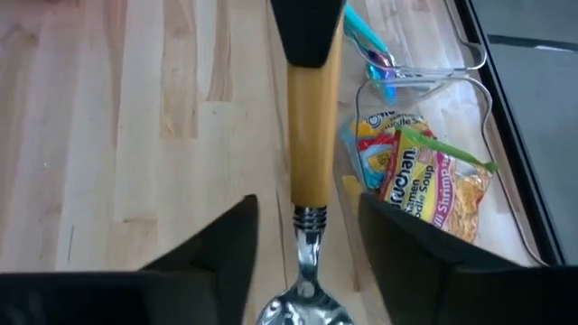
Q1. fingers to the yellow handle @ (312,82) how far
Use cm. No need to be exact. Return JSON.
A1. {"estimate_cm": 5}

